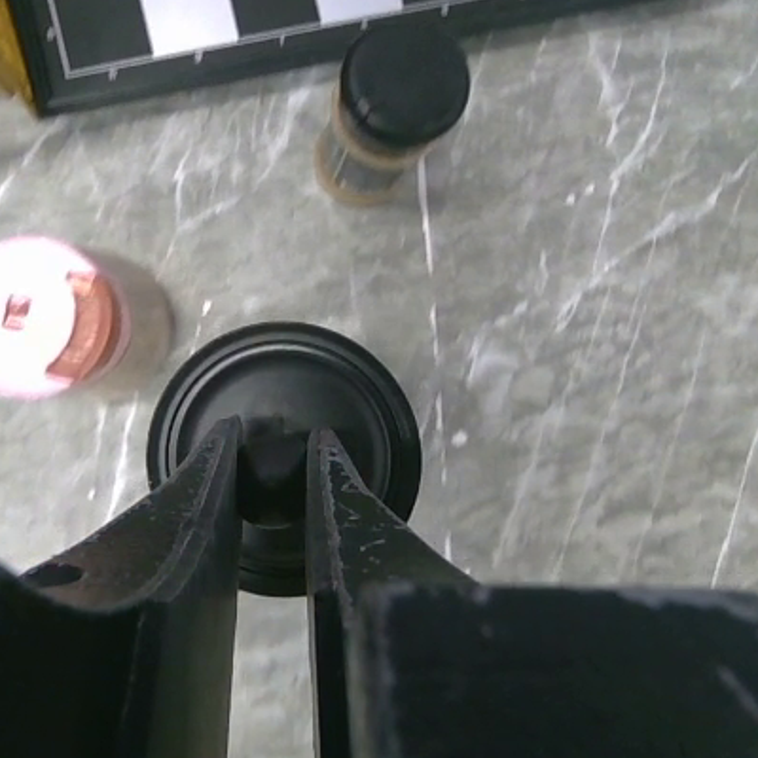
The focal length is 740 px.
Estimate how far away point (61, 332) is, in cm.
21.5
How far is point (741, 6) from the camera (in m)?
0.350
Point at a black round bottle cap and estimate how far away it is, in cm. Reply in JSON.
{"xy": [408, 82], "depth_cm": 22.8}
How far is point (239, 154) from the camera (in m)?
0.327
